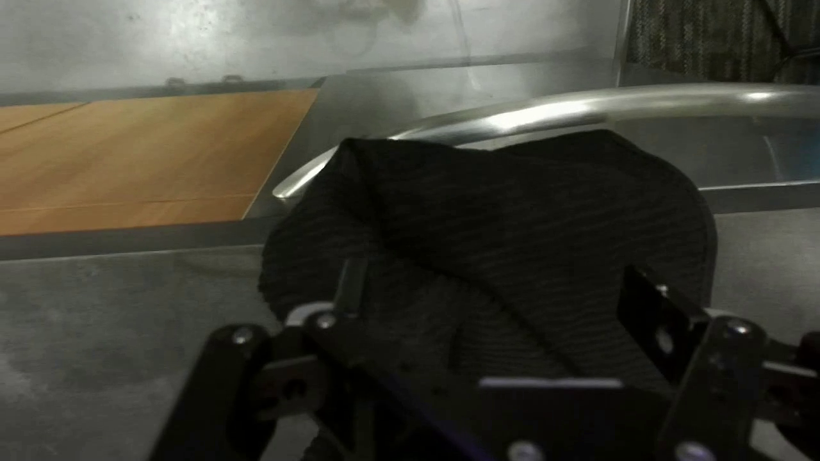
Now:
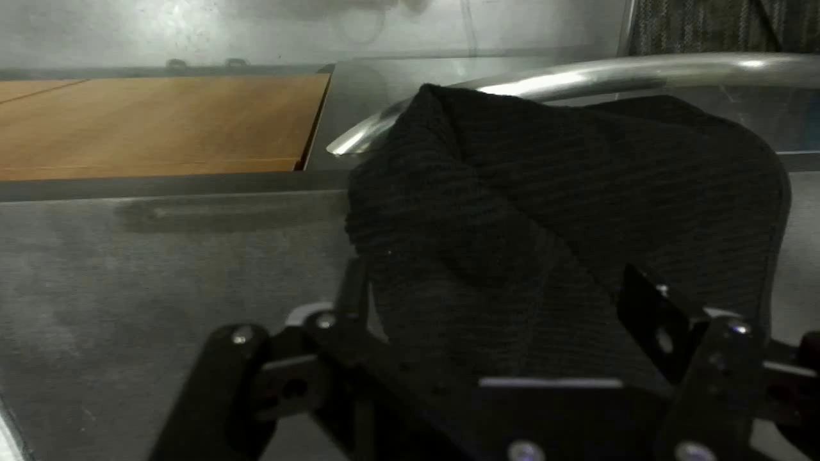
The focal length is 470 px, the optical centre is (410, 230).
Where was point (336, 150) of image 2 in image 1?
[280, 193]
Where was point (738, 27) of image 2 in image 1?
[741, 24]
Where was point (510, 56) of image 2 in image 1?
[503, 63]
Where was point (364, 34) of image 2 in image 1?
[356, 47]
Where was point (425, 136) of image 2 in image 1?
[332, 198]
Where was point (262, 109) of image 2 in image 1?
[242, 134]
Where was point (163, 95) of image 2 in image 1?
[153, 119]
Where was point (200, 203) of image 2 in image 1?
[132, 260]
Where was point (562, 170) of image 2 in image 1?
[479, 220]
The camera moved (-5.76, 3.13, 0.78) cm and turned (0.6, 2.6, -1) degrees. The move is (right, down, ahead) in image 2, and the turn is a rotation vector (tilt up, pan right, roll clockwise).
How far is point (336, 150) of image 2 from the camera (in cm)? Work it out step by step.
In image 1: (280, 193)
Lens distortion: small
With the camera's turn undone = (280, 193) rotated by (-0.6, -2.6, 1) degrees = (257, 195)
Parallax in x = 257 - 336 = -79 px
Pixels from centre = 257 - 410 = -153 px
Depth = (focal length · move right - pixels from centre · move ahead) / parallax = (470 · (-5.76) - (-153) · 0.78) / (-79) = (-2707.2 - (-119.34)) / (-79) = -2587.86 / (-79) = 32.8 cm
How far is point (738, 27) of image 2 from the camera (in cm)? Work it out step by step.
In image 1: (741, 24)
Lens distortion: small
With the camera's turn undone = (741, 24) rotated by (-0.6, -2.6, 1) degrees = (712, 41)
Parallax in x = 712 - 738 = -26 px
Pixels from centre = 712 - 410 = 302 px
Depth = (focal length · move right - pixels from centre · move ahead) / parallax = (470 · (-5.76) - 302 · 0.78) / (-26) = (-2707.2 - 235.56) / (-26) = -2942.76 / (-26) = 113.2 cm
